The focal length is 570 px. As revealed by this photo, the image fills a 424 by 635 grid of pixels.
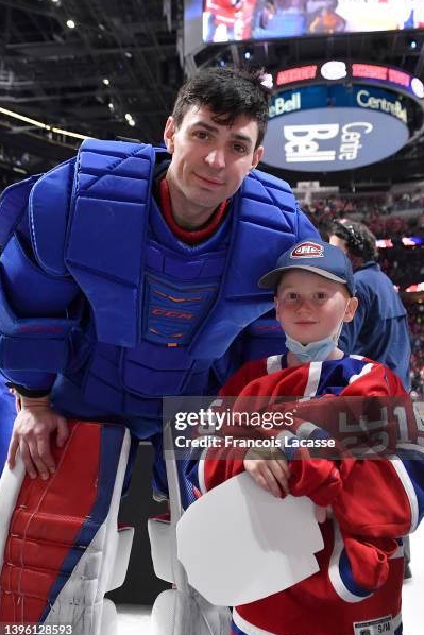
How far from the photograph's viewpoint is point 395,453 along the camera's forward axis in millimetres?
837

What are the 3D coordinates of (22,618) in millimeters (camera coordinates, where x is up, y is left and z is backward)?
(-642, 403, -1216)

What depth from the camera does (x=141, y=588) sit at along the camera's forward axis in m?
2.14

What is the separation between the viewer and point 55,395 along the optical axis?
1450mm

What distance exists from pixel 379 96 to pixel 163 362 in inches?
344

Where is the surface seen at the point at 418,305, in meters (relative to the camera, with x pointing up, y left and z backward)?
(0.30, -5.01, -13.90)

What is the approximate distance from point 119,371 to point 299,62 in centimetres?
954

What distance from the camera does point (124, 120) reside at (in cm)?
1275

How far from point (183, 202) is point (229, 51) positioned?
9443mm

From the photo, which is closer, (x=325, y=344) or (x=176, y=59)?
(x=325, y=344)

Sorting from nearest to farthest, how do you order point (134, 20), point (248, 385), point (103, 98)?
point (248, 385), point (134, 20), point (103, 98)

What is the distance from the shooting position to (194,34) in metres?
7.38

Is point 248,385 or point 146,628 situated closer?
point 248,385

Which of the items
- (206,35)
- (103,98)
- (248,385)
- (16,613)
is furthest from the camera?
(103,98)

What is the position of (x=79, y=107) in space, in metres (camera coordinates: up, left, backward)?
(4.70, 2.98, -12.84)

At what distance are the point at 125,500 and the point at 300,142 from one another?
8.21 metres

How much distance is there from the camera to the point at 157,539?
151 cm

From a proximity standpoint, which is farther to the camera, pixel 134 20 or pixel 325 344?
pixel 134 20

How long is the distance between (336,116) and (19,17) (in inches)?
223

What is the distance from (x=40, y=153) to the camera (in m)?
15.2

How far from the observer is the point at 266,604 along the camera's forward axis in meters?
0.92

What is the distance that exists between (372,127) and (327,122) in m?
0.81

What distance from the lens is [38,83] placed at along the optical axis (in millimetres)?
11294
